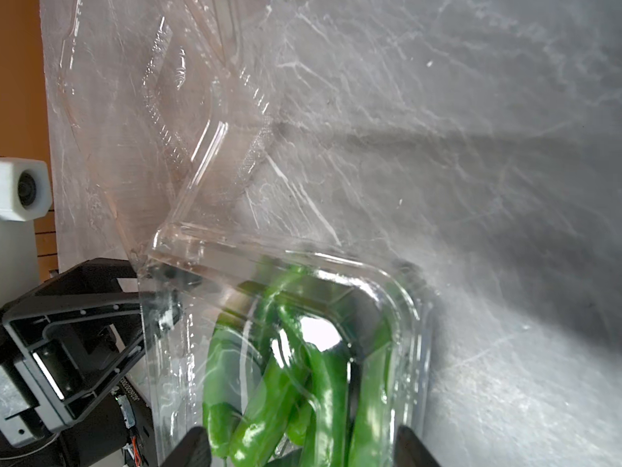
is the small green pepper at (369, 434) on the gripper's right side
yes
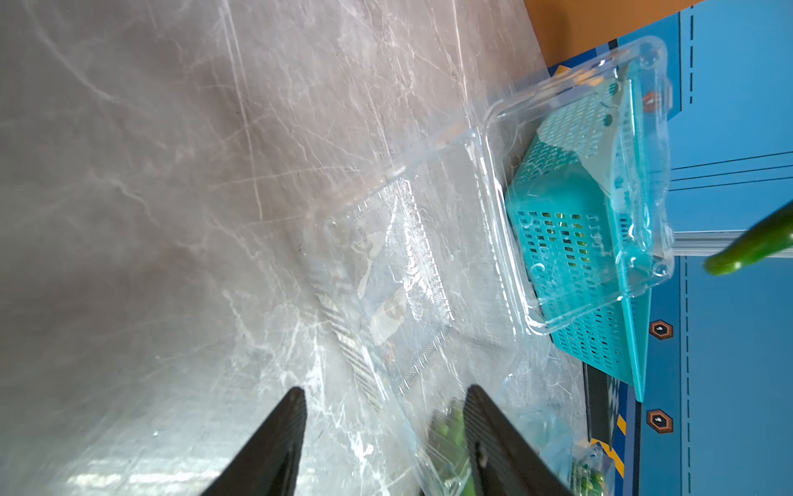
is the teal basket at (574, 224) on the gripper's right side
yes
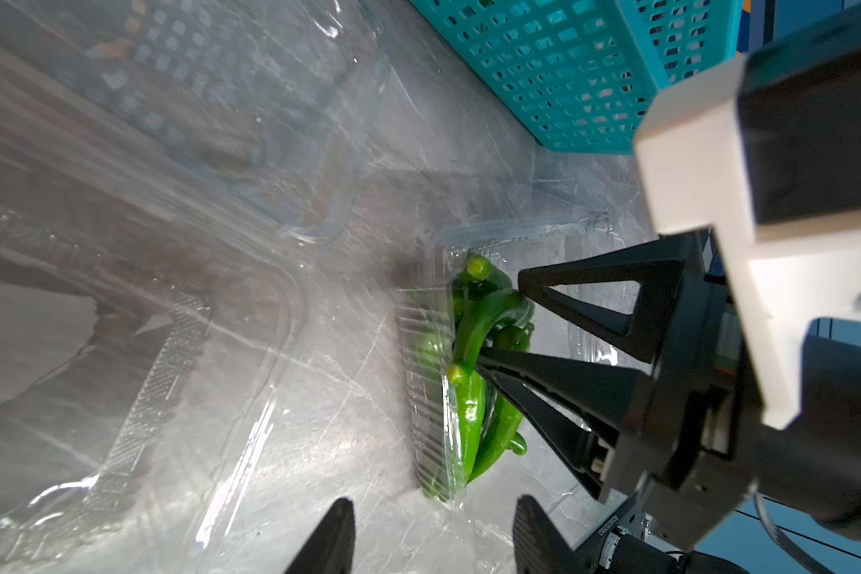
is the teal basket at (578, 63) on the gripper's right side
yes
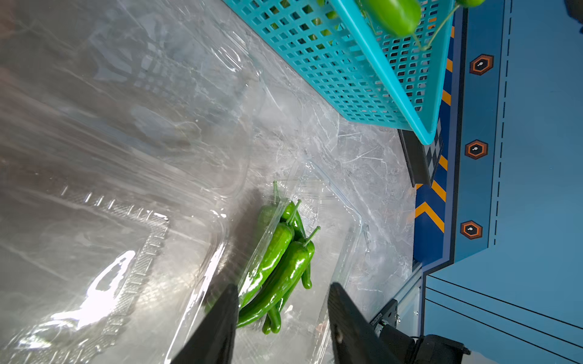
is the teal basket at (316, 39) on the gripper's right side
yes
